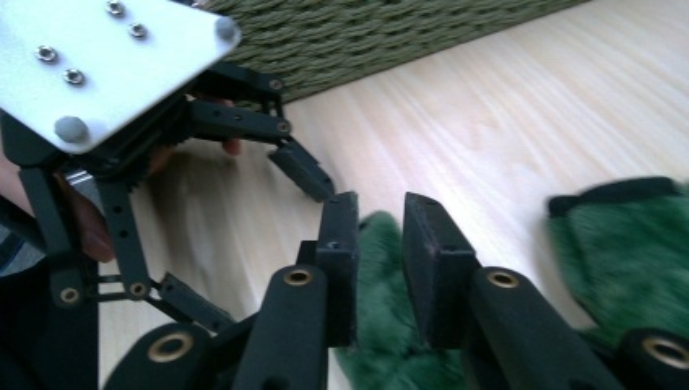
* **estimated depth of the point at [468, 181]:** 20.5 cm
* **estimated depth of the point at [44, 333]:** 26.0 cm
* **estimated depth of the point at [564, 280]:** 16.0 cm
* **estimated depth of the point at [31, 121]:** 8.9 cm
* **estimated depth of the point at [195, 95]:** 17.5 cm
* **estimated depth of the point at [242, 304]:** 18.5 cm
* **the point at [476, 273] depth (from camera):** 7.0 cm
